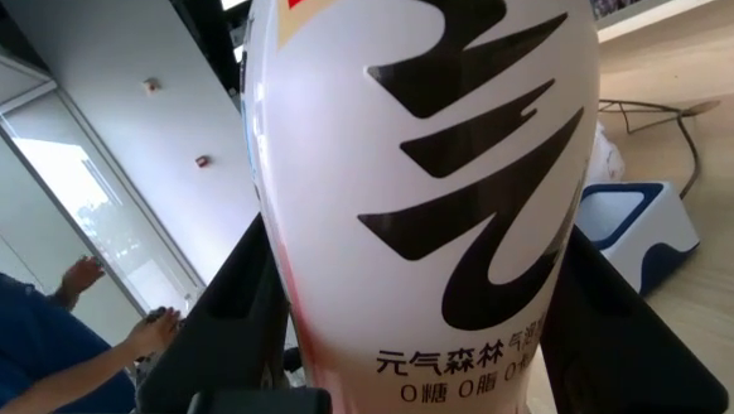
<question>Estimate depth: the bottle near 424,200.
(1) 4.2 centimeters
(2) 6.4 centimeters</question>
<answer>2</answer>
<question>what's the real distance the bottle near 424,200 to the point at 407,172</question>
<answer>0.5 centimeters</answer>
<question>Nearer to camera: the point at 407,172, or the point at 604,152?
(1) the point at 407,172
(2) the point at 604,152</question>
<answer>1</answer>
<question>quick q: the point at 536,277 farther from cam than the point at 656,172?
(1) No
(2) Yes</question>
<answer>1</answer>
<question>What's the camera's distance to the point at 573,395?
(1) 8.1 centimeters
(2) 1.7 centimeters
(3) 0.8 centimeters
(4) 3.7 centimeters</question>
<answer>1</answer>
